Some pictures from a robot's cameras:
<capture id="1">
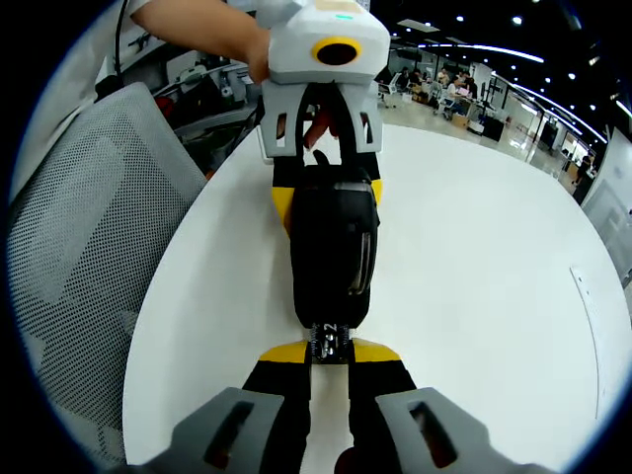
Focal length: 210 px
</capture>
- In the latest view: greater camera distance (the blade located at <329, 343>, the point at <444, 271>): point at <444, 271>
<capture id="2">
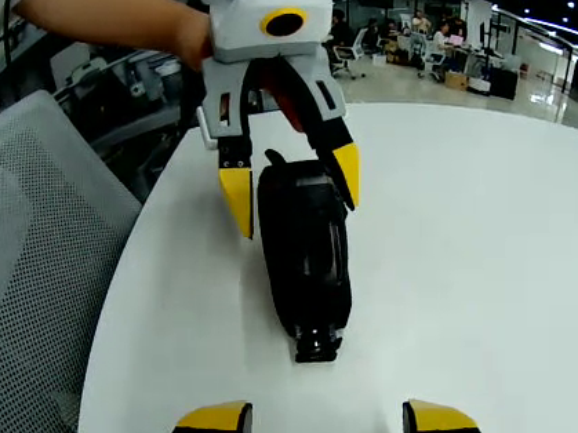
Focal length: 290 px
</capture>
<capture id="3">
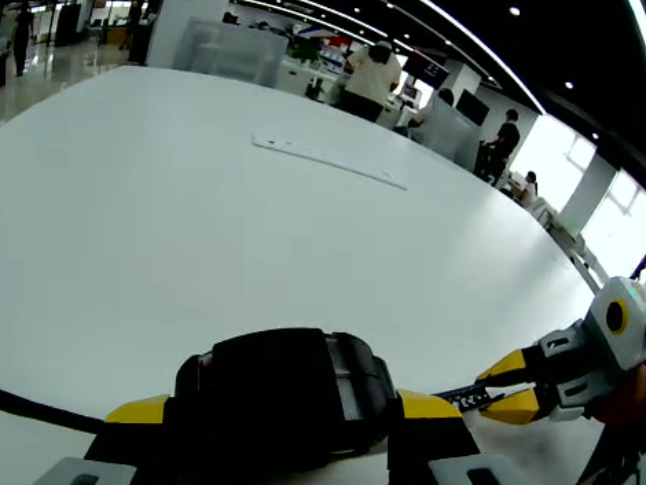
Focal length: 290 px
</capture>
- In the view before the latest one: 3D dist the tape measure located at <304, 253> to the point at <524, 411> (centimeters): 16.4
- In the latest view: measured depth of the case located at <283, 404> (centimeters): 6.7
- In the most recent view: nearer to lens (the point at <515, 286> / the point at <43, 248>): point at <43, 248>
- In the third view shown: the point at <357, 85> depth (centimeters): 266.4
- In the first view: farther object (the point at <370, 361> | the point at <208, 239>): point at <208, 239>
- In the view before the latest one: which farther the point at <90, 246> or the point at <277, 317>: point at <90, 246>
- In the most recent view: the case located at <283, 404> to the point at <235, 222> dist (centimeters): 21.2
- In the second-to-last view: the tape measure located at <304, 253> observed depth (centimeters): 13.9
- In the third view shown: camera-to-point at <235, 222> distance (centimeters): 25.8
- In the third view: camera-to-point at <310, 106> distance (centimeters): 82.5
